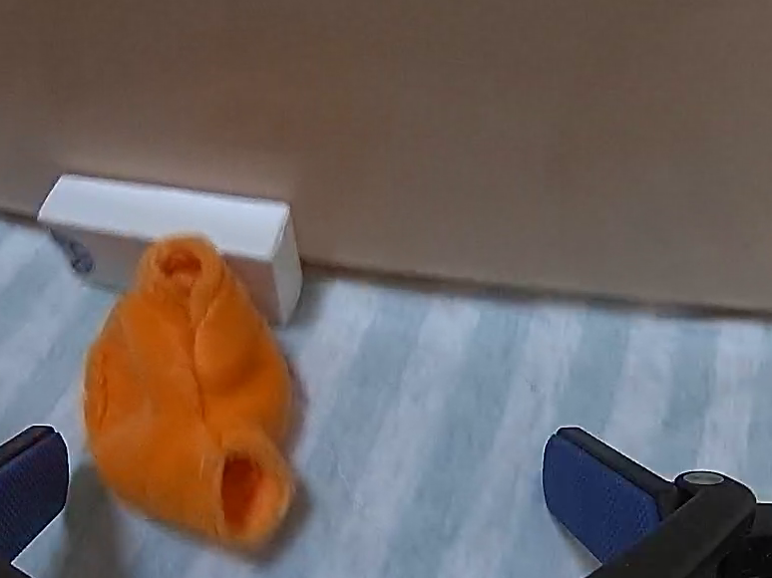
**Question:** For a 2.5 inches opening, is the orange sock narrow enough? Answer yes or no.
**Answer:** Yes.

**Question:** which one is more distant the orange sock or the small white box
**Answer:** The small white box.

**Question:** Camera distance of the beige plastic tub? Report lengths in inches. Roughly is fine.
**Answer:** ~5 inches.

